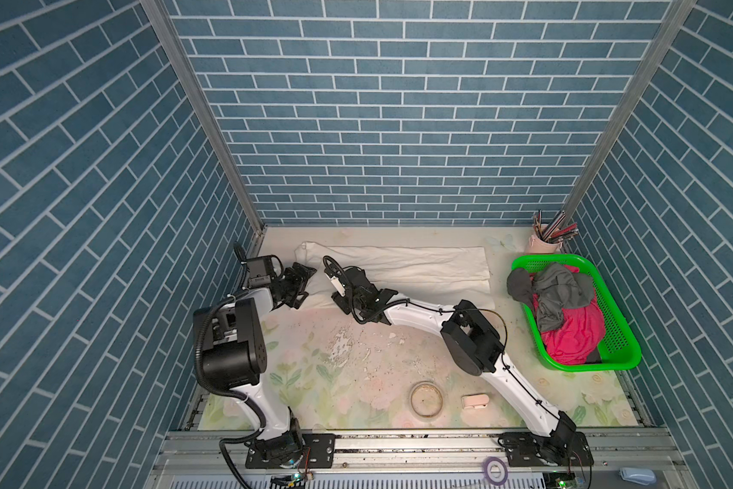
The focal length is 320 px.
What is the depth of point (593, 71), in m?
0.85
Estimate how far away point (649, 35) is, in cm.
78.6
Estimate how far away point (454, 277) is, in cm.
107.6
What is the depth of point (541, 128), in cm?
97.1
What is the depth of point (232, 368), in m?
0.49
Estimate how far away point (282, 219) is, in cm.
126.4
